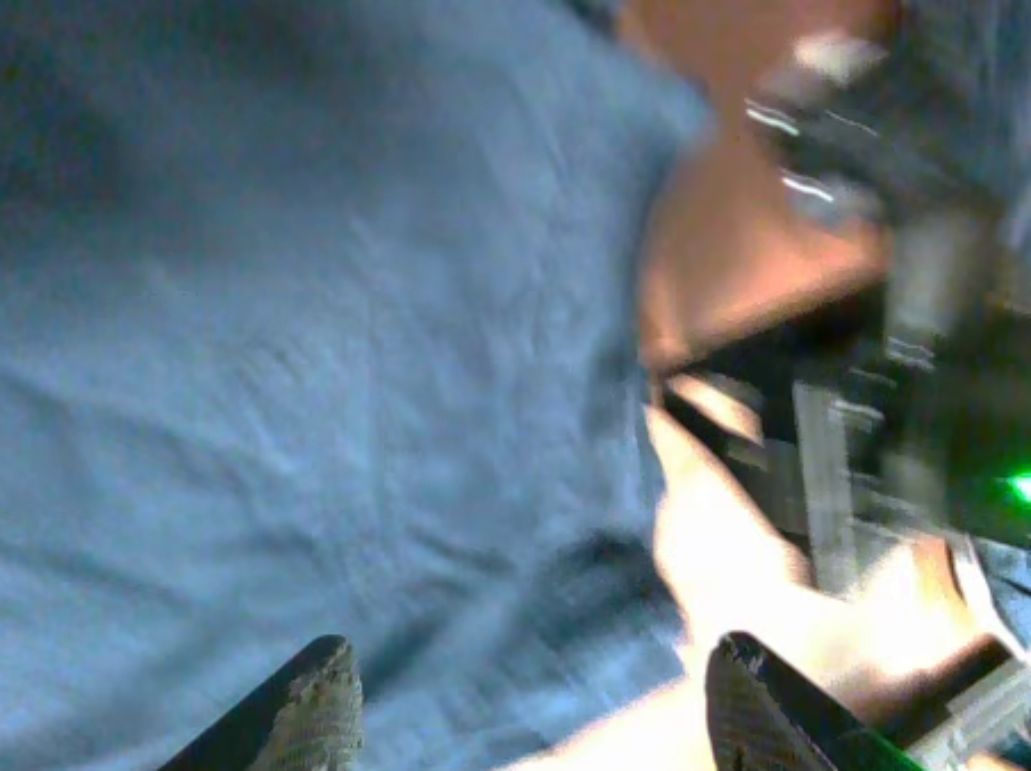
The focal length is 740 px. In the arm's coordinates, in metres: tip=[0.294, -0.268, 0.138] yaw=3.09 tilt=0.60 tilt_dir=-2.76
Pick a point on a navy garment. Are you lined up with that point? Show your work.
Navy garment: pixel (224, 387)
Where the gripper would land, going straight down: (268, 434)
Offset right in the picture ~ -0.012 m
Offset up in the picture ~ 0.014 m
Picture right, in the arm's axes = (cos(yaw), sin(yaw)) = (cos(3.09), sin(3.09)) = (-0.999, 0.052)
Picture up, in the arm's axes = (-sin(yaw), cos(yaw)) = (-0.052, -0.999)
Move = offset right * picture right + offset up * picture up = -0.012 * (-0.999, 0.052) + 0.014 * (-0.052, -0.999) = (0.011, -0.015) m
Goal = tip + move = (0.294, -0.268) + (0.011, -0.015) = (0.305, -0.283) m
Length of the move = sqrt(0.011**2 + (-0.015)**2) = 0.019 m
Lined up (within 0.02 m)? 0.019 < 0.02, so yes
